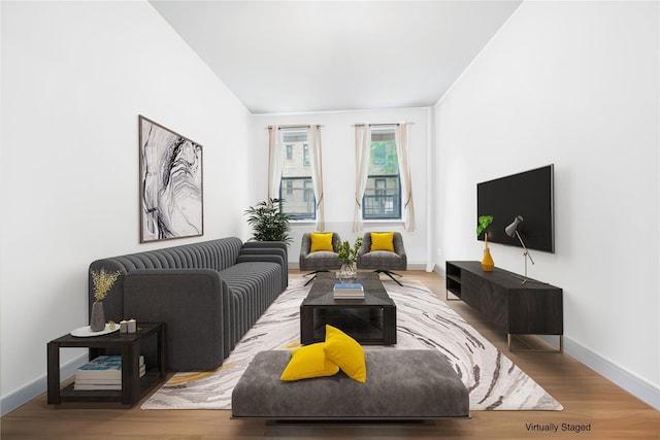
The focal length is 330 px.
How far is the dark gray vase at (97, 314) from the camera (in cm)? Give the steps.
Edges: (98, 301), (97, 332)
Real span ≈ 19.9 cm
Apparent span = √((98 - 97)² + (332 - 301)²) = 31 px
Depth = focal length × real span / apparent span = 330 × 19.9 / 31 = 211.8 cm
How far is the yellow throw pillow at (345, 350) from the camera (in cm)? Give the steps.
Edges: (326, 325), (364, 382)
Real span ≈ 37.7 cm
Apparent span = √((364 - 326)² + (382 - 325)²) = 69 px
Depth = focal length × real span / apparent span = 330 × 37.7 / 69 = 180.3 cm
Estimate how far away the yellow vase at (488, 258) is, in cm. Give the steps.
Edges: (485, 248), (491, 271)
Real span ≈ 27.4 cm
Apparent span = √((491 - 485)² + (271 - 248)²) = 24 px
Depth = focal length × real span / apparent span = 330 × 27.4 / 24 = 376.8 cm
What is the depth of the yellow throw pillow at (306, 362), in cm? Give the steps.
Edges: (280, 375), (339, 367)
Real span ≈ 32.1 cm
Apparent span = √((339 - 280)² + (375 - 367)²) = 60 px
Depth = focal length × real span / apparent span = 330 × 32.1 / 60 = 176.6 cm
